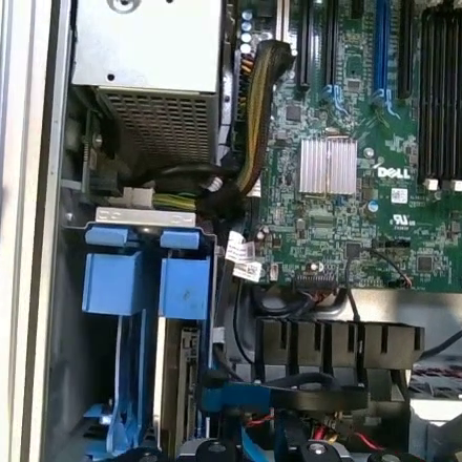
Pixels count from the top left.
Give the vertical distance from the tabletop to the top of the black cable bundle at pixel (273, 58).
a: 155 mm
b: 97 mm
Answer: b
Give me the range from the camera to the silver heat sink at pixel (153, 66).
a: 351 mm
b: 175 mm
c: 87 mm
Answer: b
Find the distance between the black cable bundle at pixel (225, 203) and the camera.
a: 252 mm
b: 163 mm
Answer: a
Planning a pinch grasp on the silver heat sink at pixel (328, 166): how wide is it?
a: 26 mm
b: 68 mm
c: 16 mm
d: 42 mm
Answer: d
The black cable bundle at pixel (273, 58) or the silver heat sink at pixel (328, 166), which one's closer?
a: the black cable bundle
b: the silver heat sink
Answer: a
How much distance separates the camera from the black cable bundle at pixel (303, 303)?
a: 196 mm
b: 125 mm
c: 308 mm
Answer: c
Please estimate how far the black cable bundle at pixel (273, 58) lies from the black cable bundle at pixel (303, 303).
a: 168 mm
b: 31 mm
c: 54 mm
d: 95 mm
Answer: a
